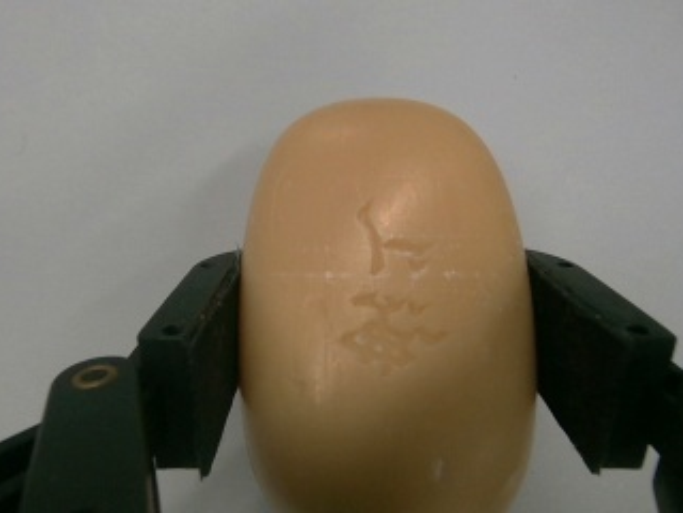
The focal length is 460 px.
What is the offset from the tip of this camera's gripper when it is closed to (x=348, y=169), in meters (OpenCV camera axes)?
(-0.006, -0.022, -0.036)

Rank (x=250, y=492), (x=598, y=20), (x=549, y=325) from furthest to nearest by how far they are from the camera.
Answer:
1. (x=598, y=20)
2. (x=250, y=492)
3. (x=549, y=325)

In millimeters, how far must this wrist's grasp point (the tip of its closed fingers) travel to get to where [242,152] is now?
65

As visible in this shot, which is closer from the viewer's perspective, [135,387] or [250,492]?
[135,387]

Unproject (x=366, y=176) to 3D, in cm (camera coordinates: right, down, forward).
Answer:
(0.4, -1.3, 7.7)

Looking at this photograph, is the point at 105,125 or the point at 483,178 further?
the point at 105,125

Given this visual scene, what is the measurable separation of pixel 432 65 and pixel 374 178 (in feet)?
0.33

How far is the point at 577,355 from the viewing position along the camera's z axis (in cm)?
7.5

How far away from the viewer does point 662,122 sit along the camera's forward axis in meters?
0.15

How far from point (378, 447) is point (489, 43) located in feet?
0.48

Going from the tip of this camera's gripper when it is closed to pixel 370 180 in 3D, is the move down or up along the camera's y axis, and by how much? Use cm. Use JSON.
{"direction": "up", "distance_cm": 2.0}

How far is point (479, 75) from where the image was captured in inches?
6.18

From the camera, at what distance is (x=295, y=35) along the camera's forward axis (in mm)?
163

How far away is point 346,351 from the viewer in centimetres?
6.8

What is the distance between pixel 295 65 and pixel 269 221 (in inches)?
3.95

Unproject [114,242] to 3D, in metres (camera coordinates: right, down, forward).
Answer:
(-0.068, -0.004, 0.136)

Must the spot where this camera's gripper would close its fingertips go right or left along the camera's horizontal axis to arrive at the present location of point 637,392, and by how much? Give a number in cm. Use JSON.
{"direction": "right", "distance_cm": 3.5}

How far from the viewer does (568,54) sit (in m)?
0.16

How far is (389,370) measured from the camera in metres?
0.07

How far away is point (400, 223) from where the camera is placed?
0.241 feet

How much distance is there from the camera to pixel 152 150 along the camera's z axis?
0.482ft

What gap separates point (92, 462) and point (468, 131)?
77 mm

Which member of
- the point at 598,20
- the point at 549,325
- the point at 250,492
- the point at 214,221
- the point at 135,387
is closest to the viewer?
the point at 135,387

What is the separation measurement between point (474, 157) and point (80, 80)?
0.14m

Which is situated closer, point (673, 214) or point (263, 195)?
point (263, 195)

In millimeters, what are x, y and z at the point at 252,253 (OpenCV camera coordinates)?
(-15, -1, 79)

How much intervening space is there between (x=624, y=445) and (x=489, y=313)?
0.090ft
